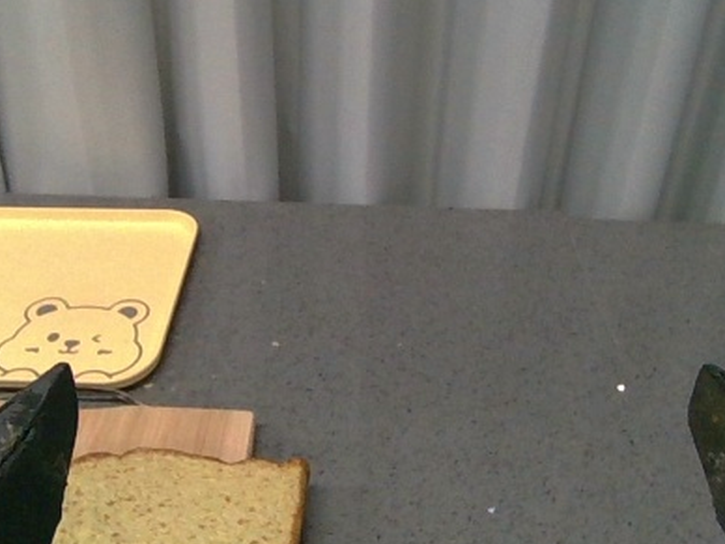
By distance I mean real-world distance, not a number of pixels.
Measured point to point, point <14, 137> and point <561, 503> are 57.6cm apart.
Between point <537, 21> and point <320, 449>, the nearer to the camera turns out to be point <320, 449>.
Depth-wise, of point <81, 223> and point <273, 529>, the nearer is point <273, 529>.
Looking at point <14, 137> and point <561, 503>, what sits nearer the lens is point <561, 503>.
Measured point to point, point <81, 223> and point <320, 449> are 34.5cm apart.
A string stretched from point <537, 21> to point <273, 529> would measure 46.5cm.
